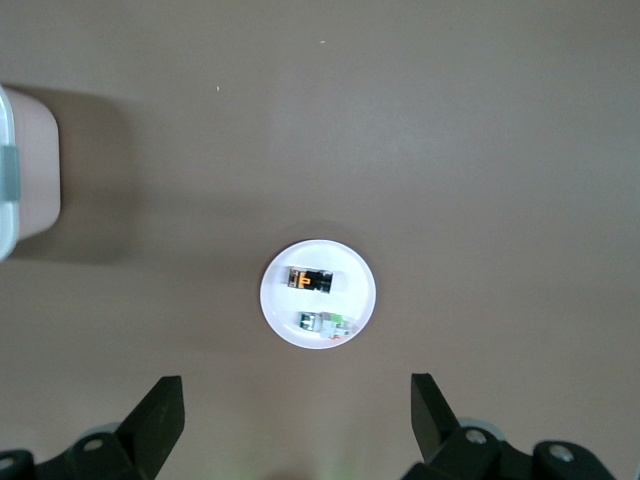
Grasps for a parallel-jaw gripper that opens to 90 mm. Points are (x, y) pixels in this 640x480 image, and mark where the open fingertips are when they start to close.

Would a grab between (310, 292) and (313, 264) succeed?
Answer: Yes

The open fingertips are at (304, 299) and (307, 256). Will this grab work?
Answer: Yes

